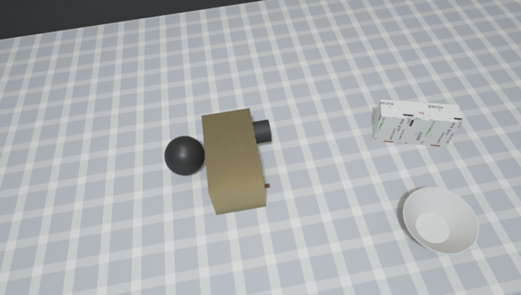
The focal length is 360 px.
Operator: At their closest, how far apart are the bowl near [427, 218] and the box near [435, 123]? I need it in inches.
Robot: Around 3 inches
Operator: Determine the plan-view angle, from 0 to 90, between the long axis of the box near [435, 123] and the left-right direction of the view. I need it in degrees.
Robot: Around 8°
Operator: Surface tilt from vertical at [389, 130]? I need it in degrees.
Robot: Around 0°
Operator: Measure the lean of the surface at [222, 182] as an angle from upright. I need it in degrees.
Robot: Around 90°
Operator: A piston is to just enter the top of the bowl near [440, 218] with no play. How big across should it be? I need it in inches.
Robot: Around 3 inches
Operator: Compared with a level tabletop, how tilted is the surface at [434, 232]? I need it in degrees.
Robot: Around 0°
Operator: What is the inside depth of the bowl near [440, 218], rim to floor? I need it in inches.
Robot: Around 1 inch
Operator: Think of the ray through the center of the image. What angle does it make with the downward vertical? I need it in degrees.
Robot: Around 35°
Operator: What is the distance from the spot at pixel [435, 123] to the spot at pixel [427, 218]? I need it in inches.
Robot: Around 5 inches
